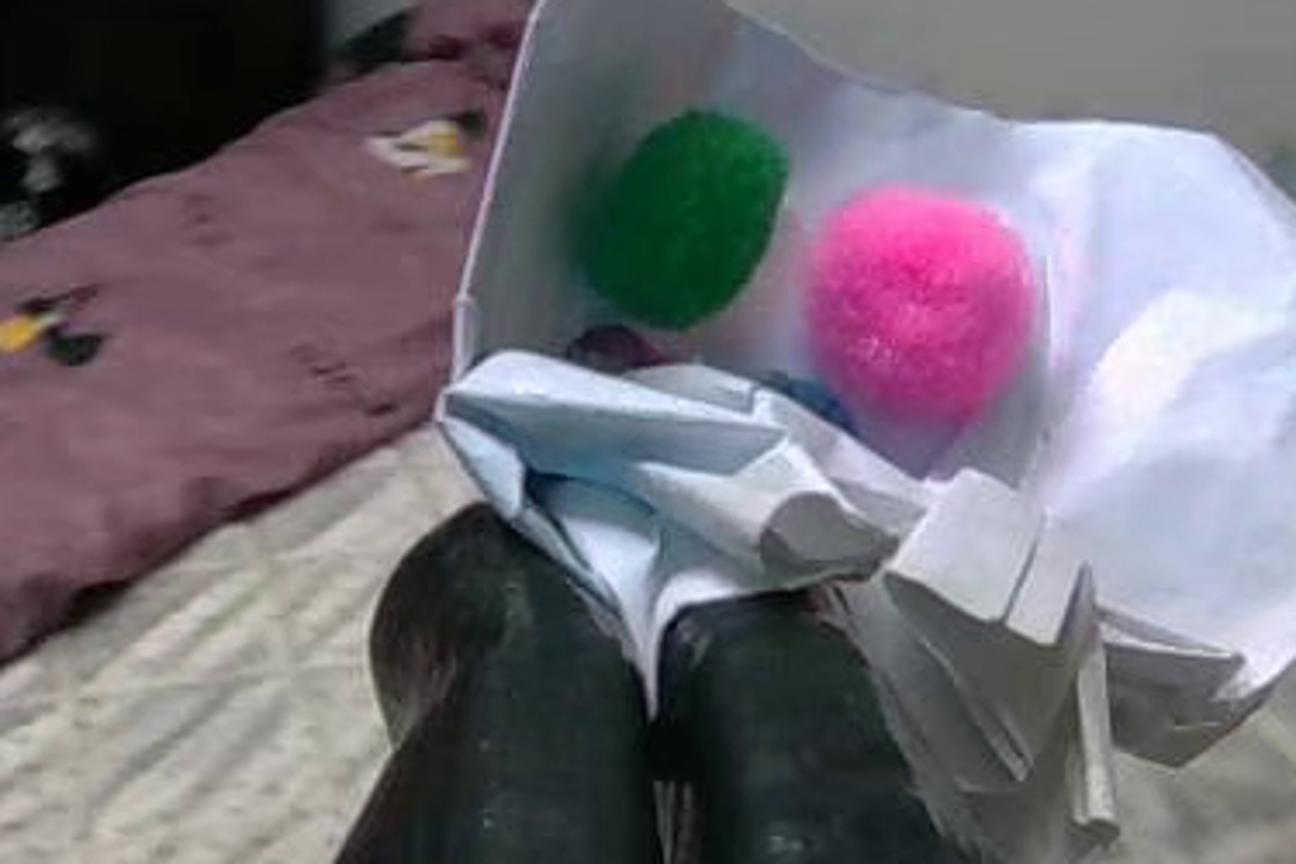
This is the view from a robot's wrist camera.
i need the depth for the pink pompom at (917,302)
around 0.124 m
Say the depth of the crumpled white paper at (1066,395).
around 0.130 m
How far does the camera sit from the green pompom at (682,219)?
around 0.121 m
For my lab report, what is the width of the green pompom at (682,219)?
around 0.016 m
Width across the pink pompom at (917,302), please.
around 0.022 m
